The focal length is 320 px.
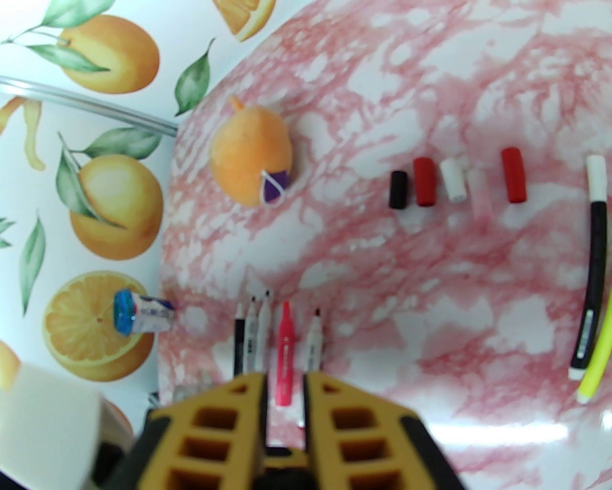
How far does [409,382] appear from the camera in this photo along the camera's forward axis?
21.9 centimetres

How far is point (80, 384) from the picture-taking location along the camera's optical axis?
63 millimetres

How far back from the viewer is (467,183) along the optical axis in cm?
21.3

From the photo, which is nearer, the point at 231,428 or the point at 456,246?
the point at 231,428

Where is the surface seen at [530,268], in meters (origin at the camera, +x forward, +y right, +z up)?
(0.165, 0.164, -0.026)

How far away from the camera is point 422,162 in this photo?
0.764 feet

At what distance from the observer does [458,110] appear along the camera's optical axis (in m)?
0.224

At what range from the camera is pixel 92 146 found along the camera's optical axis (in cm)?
69.6

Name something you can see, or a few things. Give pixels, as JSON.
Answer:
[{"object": "white cap", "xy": [596, 176]}, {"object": "yellow pen", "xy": [598, 364]}, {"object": "black pen", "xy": [594, 268]}]

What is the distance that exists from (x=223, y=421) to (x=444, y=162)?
8.82 inches

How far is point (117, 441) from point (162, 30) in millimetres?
665

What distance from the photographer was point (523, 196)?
0.167 metres

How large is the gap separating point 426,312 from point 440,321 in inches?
0.57

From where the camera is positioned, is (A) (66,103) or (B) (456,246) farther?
(A) (66,103)

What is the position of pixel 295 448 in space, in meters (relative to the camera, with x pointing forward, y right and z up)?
(0.115, 0.003, -0.096)

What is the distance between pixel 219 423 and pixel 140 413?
79.4 cm

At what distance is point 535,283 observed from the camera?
6.29 inches

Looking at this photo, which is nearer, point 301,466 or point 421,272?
point 301,466
